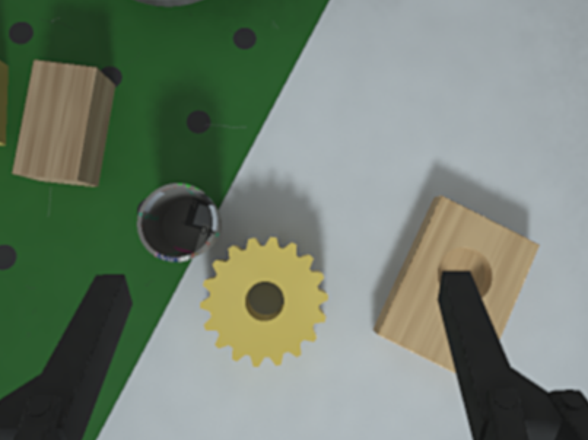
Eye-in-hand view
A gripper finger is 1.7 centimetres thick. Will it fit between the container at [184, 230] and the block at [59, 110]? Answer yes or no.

Yes.

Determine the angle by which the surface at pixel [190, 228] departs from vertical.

90°.

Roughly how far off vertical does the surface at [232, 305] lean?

90°.

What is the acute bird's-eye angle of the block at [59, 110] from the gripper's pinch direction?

83°.

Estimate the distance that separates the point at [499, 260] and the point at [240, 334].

12.5 centimetres.

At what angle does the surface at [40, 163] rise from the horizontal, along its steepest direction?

0°.

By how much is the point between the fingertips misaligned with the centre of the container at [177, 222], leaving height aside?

5.0 centimetres.

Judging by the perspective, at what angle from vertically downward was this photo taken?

3°.

